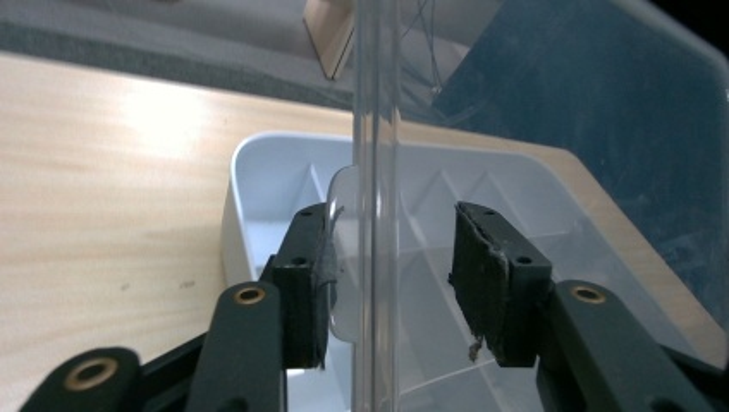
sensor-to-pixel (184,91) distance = 33.2 cm.
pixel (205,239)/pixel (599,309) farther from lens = Pixel (205,239).
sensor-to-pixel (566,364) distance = 6.2 cm.
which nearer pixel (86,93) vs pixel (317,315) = Pixel (317,315).
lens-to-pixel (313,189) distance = 24.7 cm.
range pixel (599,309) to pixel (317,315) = 5.0 cm.
